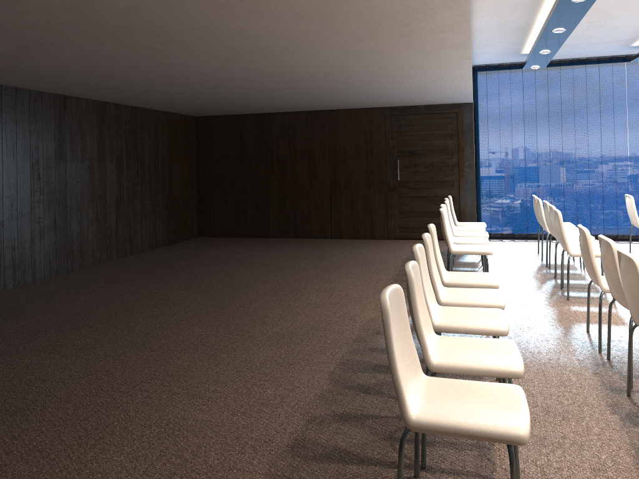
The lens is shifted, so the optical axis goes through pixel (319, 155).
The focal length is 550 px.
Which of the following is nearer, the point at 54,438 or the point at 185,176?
the point at 54,438

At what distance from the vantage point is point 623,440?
8.99 feet

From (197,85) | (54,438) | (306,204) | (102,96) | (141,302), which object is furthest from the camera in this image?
(306,204)

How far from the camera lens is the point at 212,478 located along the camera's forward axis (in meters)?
2.49

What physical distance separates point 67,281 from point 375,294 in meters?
3.96

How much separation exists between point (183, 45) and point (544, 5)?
13.3 ft

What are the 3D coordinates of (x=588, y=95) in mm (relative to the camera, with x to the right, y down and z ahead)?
(4614, -1020, 9394)

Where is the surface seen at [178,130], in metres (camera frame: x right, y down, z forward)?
(-2.70, -0.47, 10.49)

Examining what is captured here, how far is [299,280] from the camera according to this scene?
22.0ft

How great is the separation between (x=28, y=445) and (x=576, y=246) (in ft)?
17.3

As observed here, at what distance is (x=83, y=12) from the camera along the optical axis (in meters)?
3.64

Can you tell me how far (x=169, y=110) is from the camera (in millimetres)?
9846

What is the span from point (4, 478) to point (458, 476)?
6.82 feet

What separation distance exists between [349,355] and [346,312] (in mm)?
1169

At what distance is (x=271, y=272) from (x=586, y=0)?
4853mm

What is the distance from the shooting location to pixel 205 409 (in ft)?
10.5

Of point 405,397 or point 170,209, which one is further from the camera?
point 170,209

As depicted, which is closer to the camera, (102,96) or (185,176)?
(102,96)

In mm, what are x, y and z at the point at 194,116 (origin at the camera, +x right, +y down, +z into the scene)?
(-2538, -774, 11093)

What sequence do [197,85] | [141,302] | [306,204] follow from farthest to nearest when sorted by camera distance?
[306,204] > [197,85] > [141,302]

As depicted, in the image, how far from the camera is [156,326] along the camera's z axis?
4891 mm

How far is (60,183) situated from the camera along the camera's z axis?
7461 millimetres

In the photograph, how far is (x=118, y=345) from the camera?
4.39m
